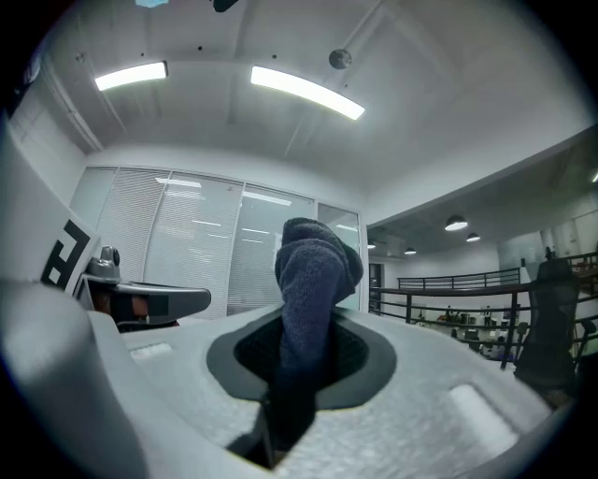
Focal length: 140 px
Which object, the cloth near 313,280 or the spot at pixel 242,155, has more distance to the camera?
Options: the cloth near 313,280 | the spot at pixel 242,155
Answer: the spot at pixel 242,155
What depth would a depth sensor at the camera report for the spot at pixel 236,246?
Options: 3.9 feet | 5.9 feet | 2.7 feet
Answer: 5.9 feet
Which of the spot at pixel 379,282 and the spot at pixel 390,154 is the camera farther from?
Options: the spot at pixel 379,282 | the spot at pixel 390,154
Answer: the spot at pixel 379,282
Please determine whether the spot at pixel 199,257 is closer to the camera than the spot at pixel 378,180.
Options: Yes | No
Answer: Yes
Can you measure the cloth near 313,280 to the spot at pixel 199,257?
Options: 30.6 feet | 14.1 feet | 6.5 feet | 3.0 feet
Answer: 6.5 feet
